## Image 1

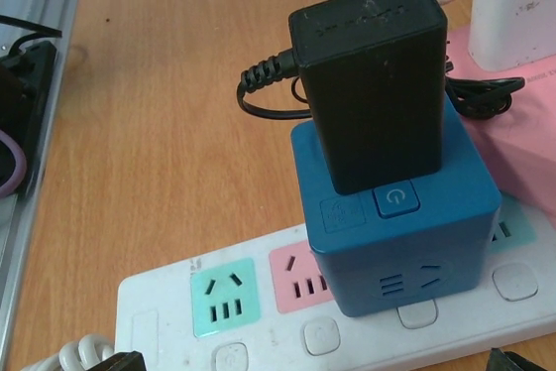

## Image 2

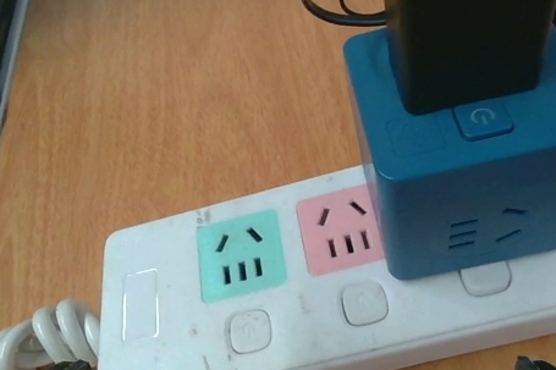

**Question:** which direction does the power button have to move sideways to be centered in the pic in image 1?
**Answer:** Left

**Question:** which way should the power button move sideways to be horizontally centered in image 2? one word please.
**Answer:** Left

